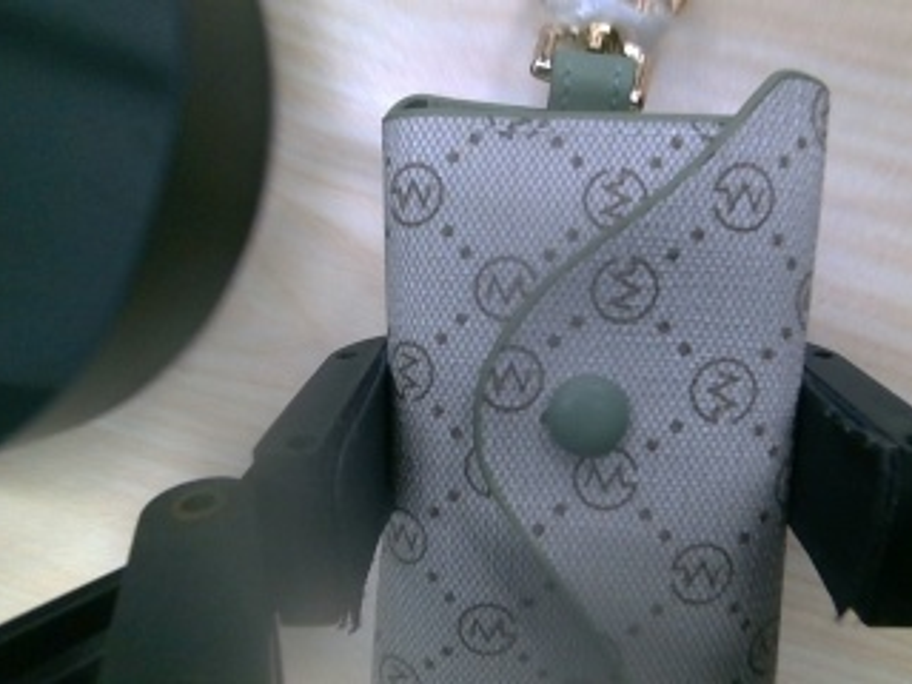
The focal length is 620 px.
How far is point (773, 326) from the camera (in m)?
0.077
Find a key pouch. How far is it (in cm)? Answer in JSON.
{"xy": [602, 235], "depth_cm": 7.6}
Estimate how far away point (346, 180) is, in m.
0.124
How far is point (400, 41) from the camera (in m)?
0.120
